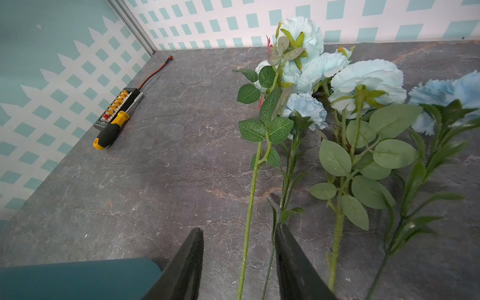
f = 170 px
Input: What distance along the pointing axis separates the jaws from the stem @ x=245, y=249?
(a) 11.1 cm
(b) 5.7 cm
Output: (b) 5.7 cm
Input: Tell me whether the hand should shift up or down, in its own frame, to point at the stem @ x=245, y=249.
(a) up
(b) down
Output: (b) down
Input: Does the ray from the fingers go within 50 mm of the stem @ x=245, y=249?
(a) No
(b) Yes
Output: (a) No
